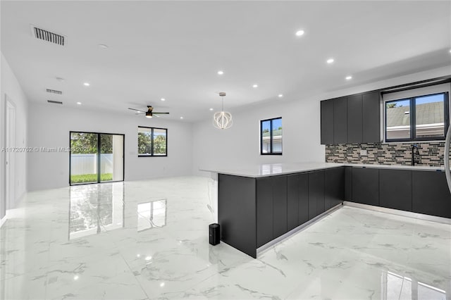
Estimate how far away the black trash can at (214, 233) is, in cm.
269.9
